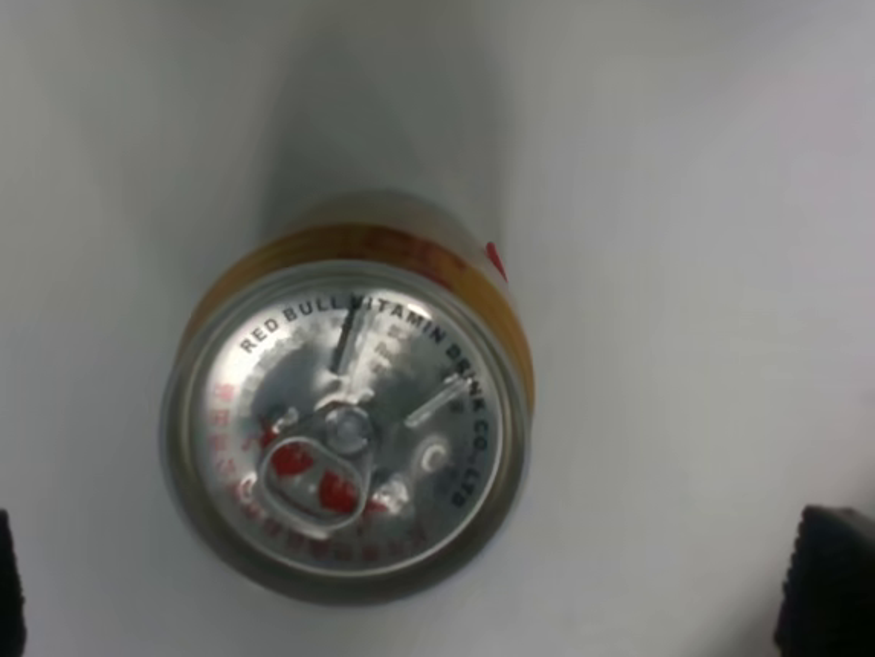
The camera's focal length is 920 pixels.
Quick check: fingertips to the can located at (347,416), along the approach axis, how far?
Around 1.2 inches.
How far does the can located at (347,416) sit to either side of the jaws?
0.4 inches to the left.
